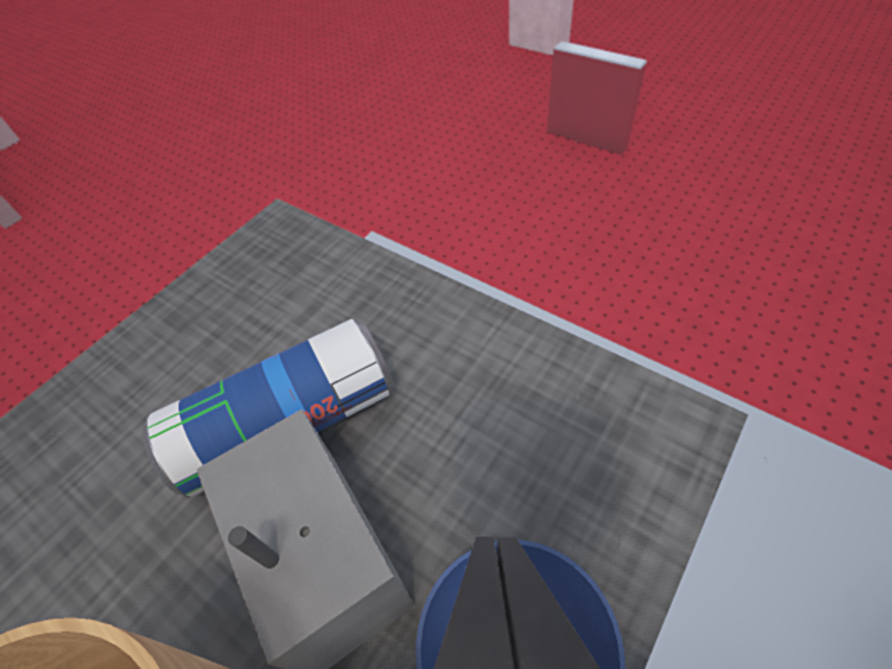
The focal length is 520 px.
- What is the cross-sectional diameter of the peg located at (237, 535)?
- 0.7 cm
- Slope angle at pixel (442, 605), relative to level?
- 60 deg
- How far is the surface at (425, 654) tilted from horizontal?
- 66 deg
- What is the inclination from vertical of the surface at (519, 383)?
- 90 deg
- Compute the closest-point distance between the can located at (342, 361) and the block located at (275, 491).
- 1.3 cm
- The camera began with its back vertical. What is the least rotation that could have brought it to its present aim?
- 53 deg
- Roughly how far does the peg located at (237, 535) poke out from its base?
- 3.5 cm
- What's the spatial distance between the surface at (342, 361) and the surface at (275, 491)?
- 8.5 cm
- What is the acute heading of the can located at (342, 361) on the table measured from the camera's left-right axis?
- 29 deg
